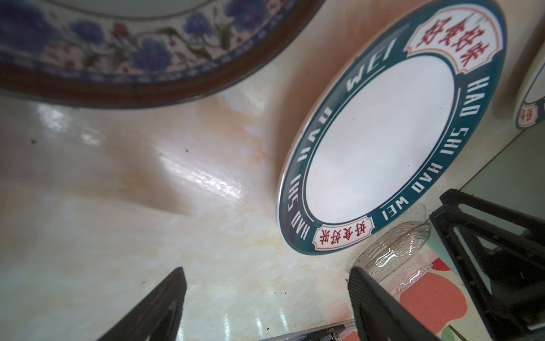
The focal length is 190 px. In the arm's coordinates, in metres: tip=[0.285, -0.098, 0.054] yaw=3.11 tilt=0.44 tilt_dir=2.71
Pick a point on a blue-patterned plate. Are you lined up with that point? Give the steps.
Blue-patterned plate: at (132, 59)
Going straight down, the gripper lands at: (239, 209)
Offset right in the picture ≈ -0.030 m
Offset up in the picture ≈ 0.086 m
Picture right, in the arm's axes = (cos(yaw), sin(yaw)) = (cos(3.11), sin(3.11)) = (-1.000, 0.032)
Picture up, in the arm's axes = (-sin(yaw), cos(yaw)) = (-0.032, -1.000)
Move = offset right × picture right + offset up × picture up = -0.030 × (-1.000, 0.032) + 0.086 × (-0.032, -1.000) = (0.027, -0.087) m
Target = tip + move = (0.285, -0.098) + (0.027, -0.087) = (0.312, -0.185) m
Distance to move = √(0.027² + (-0.087)²) = 0.091 m
Lined up (within 0.02 m)? 0.091 ≥ 0.02, so no
